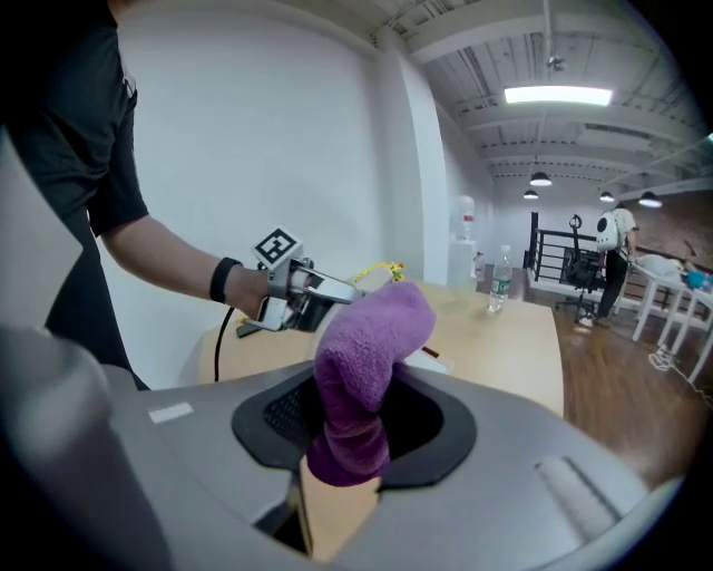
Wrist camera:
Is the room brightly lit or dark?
The room is brightly lit, with a ceiling light switched on.
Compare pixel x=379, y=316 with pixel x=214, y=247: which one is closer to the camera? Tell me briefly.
Should be pixel x=379, y=316.
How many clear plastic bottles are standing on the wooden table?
There is one clear plastic bottle on the table.
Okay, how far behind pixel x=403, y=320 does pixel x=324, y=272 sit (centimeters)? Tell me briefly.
by 84.7 cm
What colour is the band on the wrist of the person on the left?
Black
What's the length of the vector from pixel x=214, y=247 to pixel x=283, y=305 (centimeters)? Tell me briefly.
Roughly 62.1 cm.
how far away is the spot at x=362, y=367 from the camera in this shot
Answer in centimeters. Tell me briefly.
Estimated at 7.4 cm.
